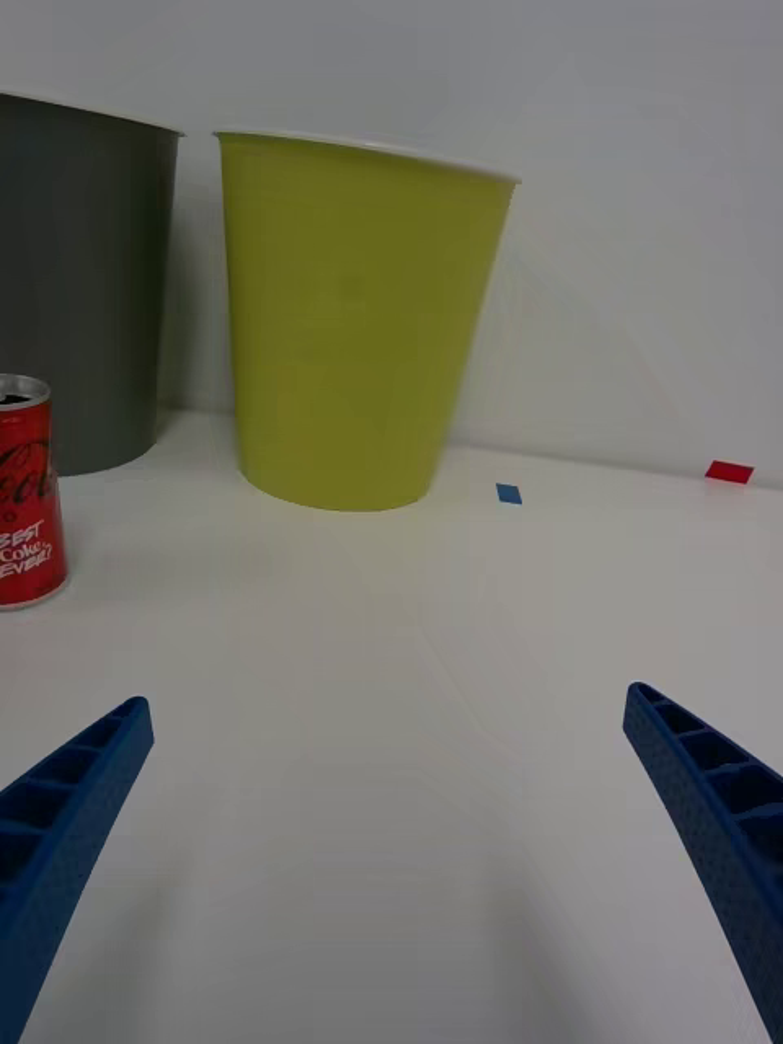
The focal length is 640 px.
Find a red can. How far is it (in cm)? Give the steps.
Location: (26, 493)
Edge pixels: (34, 379), (34, 602)
Size in pixels = 602 - 379 = 223 px
Actual size: about 10.9 cm
Depth = focal length * actual size / size in pixels = 640 * 10.9 / 223 = 31.3 cm
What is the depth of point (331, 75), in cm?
48.0
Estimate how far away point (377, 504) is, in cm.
46.8
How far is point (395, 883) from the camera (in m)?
0.22
